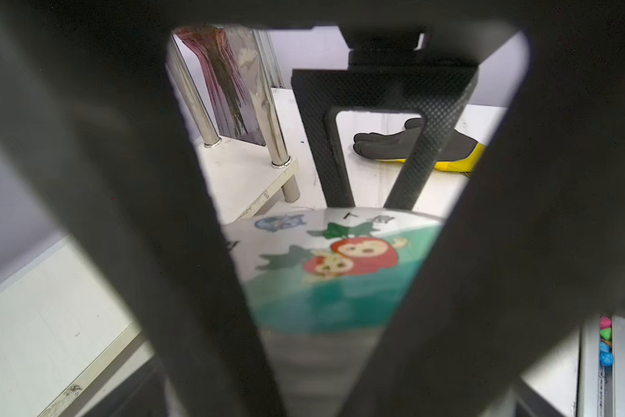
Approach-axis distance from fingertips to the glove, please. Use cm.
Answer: ~41.1cm
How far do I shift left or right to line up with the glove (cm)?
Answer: 8.1cm to the right
